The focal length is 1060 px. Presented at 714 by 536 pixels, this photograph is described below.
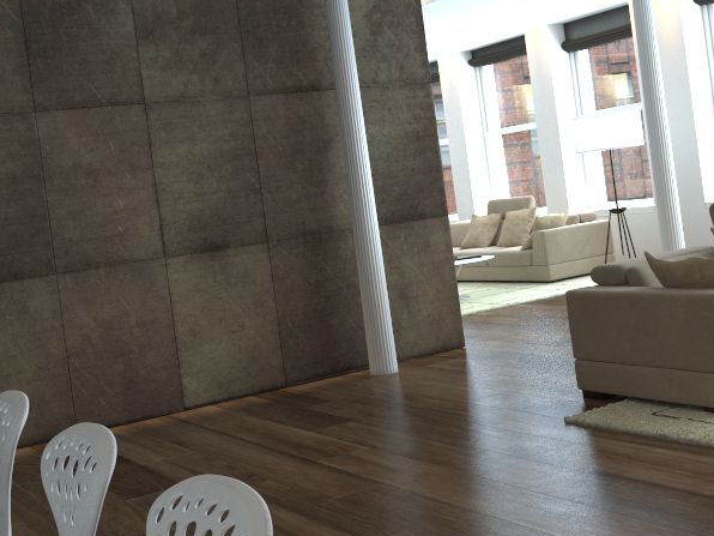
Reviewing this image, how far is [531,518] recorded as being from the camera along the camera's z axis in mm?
3985

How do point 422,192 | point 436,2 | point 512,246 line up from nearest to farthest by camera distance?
point 422,192, point 436,2, point 512,246

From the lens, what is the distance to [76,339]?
650 cm

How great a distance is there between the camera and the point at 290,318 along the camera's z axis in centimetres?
730

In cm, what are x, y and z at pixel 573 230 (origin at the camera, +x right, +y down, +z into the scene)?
(235, -41, 1171)

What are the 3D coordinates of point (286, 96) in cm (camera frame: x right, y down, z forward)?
(-48, -119, 729)

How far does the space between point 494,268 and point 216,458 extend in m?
7.24

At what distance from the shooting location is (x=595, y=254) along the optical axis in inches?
468

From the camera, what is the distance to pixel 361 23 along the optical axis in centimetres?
761

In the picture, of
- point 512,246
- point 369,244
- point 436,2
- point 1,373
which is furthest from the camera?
point 512,246

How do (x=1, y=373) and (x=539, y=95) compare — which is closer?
(x=1, y=373)

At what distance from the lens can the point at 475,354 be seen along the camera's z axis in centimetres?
772

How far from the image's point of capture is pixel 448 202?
15.8 meters

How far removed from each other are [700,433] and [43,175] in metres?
3.99

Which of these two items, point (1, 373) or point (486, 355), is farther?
point (486, 355)

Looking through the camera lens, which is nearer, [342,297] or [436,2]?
[342,297]

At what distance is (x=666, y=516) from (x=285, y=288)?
385cm

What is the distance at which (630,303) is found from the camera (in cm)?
545

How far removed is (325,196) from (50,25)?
7.22 ft

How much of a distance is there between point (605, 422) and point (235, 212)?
9.74 ft

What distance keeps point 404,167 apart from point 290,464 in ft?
10.5

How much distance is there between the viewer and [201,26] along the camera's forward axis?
6954mm

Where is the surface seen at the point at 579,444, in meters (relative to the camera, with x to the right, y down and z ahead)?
(1.00, 0.79, 4.94)
